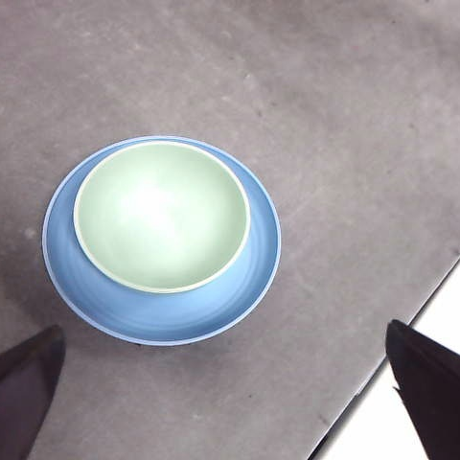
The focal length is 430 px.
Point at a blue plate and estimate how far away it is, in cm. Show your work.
Position in the image: (138, 316)
Endpoints: (42, 240), (280, 240)
Size in pixels = 280 − 42 = 238 px
True size ≈ 20.0 cm
Depth = focal length × true size / size in pixels = 430 × 20.0 / 238 = 36.1 cm
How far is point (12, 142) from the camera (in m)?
0.421
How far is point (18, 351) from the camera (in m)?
0.105
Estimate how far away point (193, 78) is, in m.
0.495
